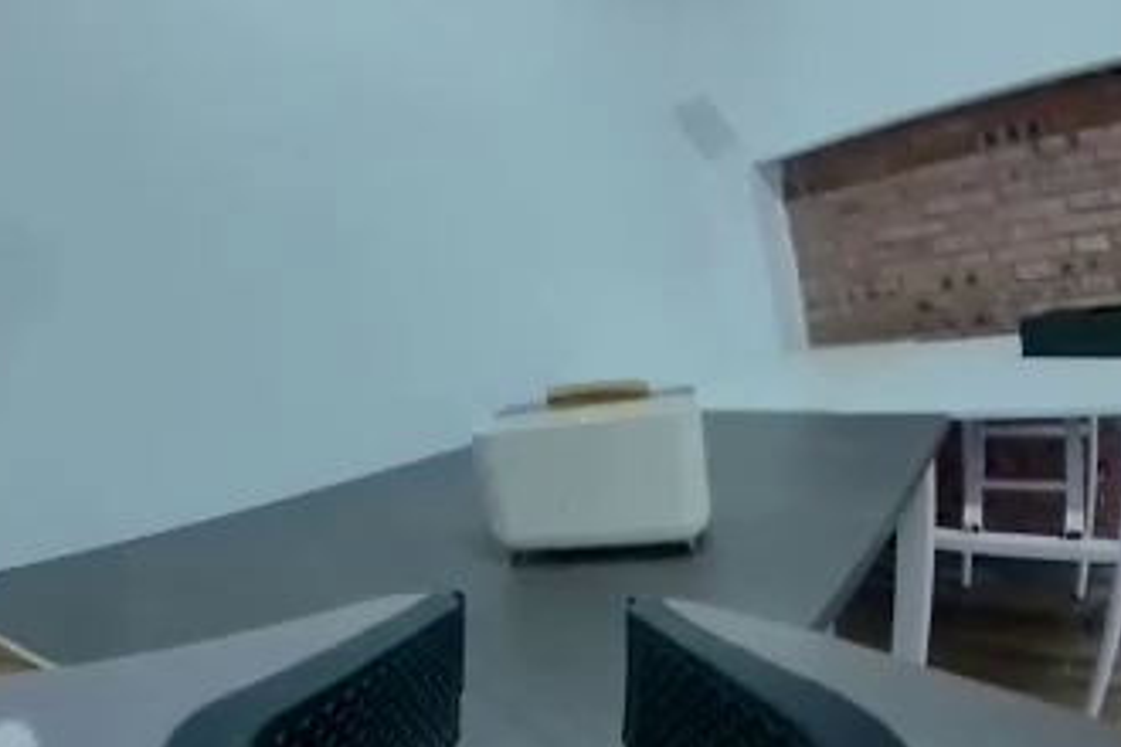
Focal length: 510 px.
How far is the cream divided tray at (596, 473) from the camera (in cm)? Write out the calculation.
Physical size ≈ 18.9 cm
Opposite edges: (481, 473), (705, 460)
Apparent size = √((705 − 481)² + (473 − 460)²) = 224 px
Distance = focal length × physical size / apparent size = 510 × 18.9 / 224 = 43.0 cm
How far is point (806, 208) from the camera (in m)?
1.626
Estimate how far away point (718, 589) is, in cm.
34.9
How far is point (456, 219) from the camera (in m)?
1.038
